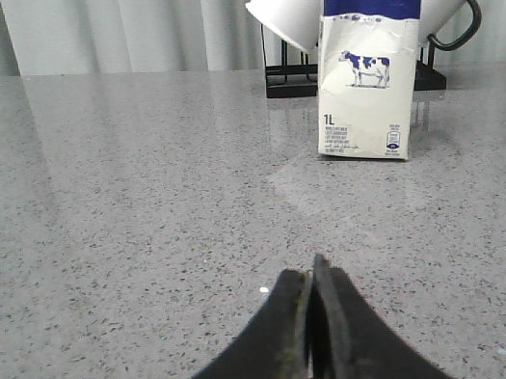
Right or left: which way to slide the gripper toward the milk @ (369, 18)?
right
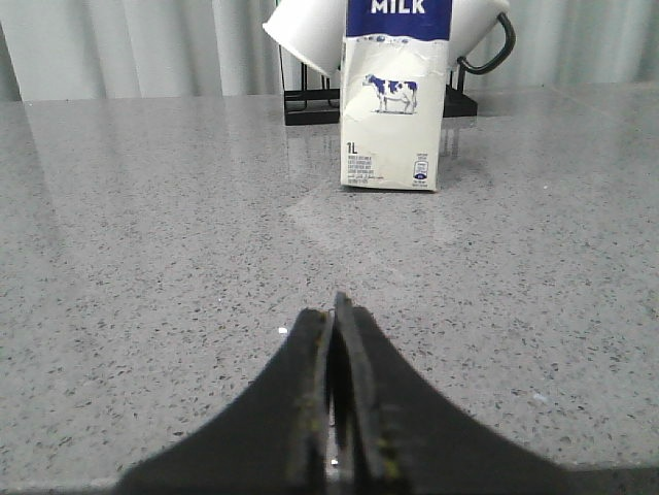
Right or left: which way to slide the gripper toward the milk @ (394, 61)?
right
